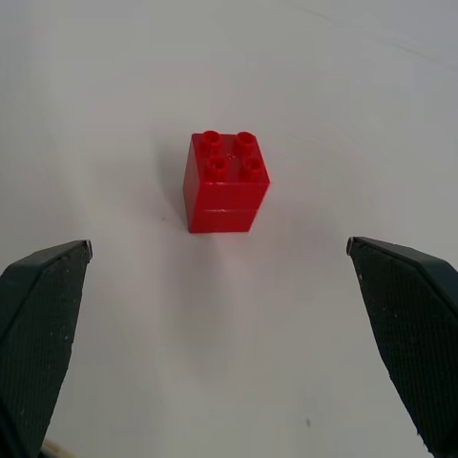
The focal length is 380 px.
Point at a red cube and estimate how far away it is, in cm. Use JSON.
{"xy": [225, 186], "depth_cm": 15.9}
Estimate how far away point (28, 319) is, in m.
0.066
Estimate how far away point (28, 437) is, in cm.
6.4
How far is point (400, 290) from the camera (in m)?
0.078
